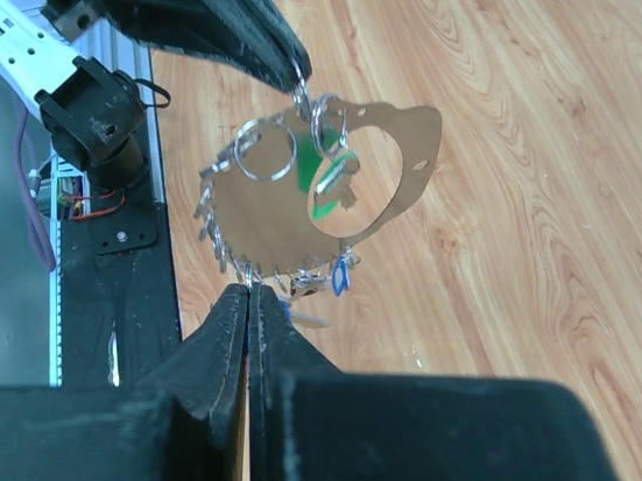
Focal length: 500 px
is the spot at pixel (534, 347) closer than 1m to the camera
(Y/N)
Y.

Checking: how far is the spot at pixel (620, 402) from my camera right now? Give it in meters. Answer in a sentence.
The spot at pixel (620, 402) lies at roughly 0.459m from the camera.

does the spot at pixel (30, 196) sit further than 0.4m away from the lens
(Y/N)
Y.

Is the spot at pixel (439, 44) more in the foreground than the spot at pixel (106, 271)? (Y/N)
N.

i need the depth for the spot at pixel (512, 185)
Give it in meters. Answer in a sentence.
Measured from the camera, the spot at pixel (512, 185) is 0.547m away.

Can you tell how far the spot at pixel (190, 144) is from the camera? Give it in meters. Answer in a sentence.
The z-distance from the camera to the spot at pixel (190, 144) is 0.563m.

Not the pixel distance, the real one: how far is the spot at pixel (30, 196) from the spot at pixel (620, 402)? Give it in meters. Answer in a sentence.
The direct distance between the spot at pixel (30, 196) and the spot at pixel (620, 402) works out to 0.611m.

